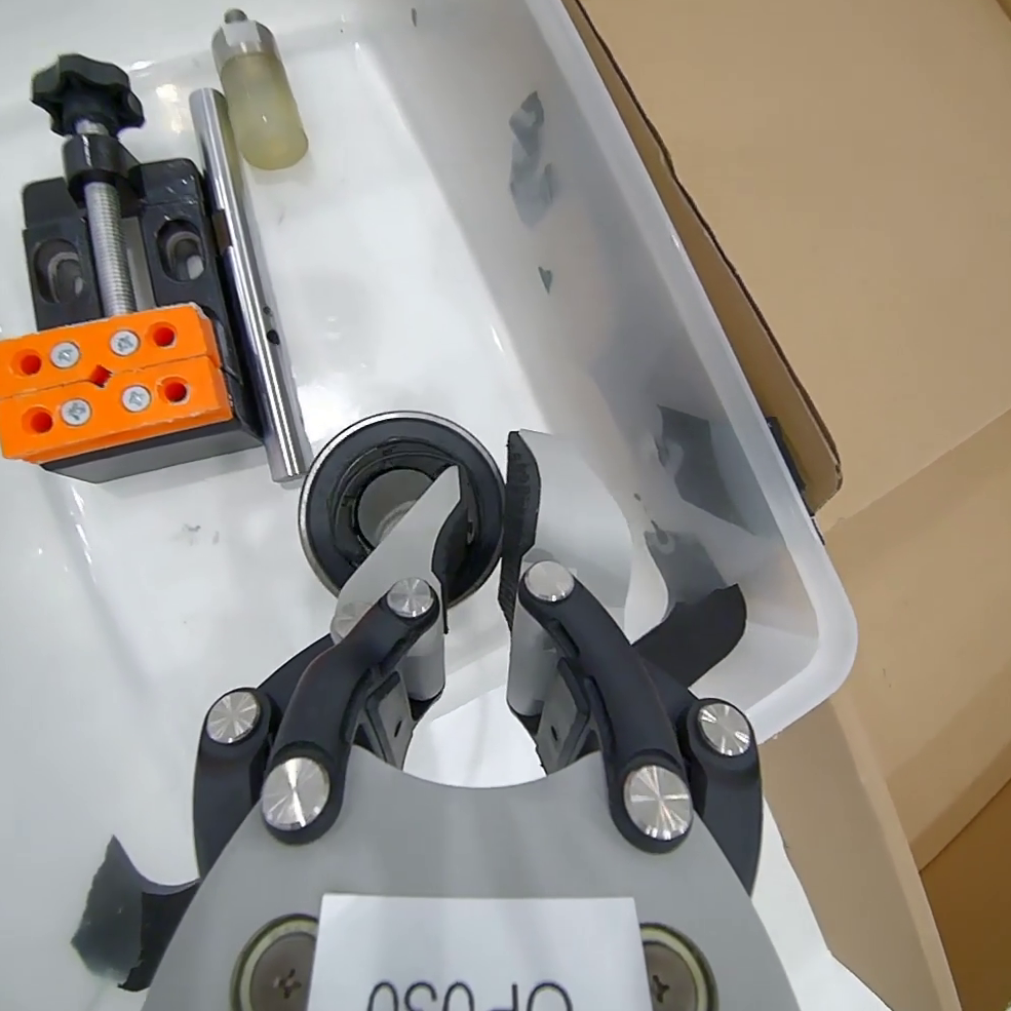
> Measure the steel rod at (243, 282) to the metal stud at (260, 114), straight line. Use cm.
6.6 centimeters.
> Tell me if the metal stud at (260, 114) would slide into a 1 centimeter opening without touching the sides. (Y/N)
N.
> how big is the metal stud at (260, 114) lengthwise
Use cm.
6.5 centimeters.
